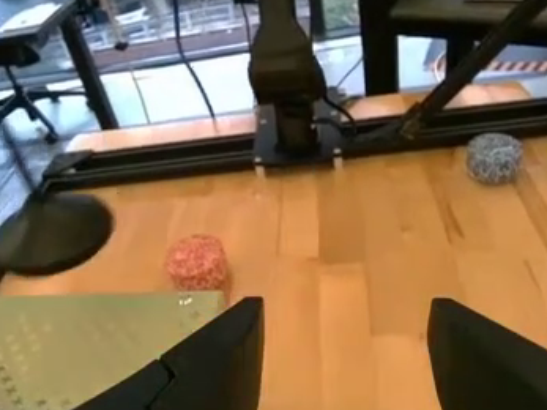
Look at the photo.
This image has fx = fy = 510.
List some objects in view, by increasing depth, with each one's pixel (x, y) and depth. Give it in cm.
- red yarn ball: [194, 262]; 53.1 cm
- gray yarn ball: [492, 158]; 60.5 cm

